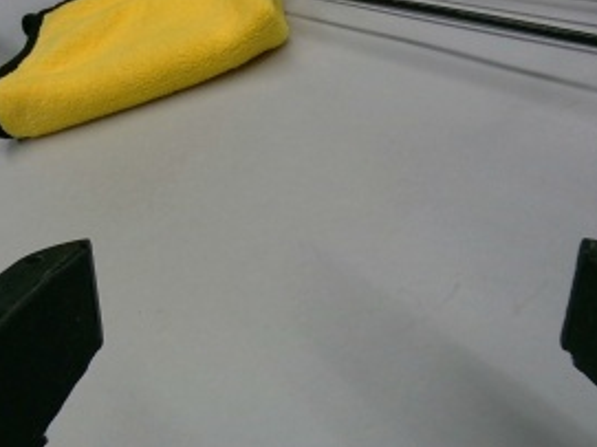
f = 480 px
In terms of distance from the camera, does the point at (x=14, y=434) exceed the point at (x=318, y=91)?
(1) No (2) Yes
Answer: 1
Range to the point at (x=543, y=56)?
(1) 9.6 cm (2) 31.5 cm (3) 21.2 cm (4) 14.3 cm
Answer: 3
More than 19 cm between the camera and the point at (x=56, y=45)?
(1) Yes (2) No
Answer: 1
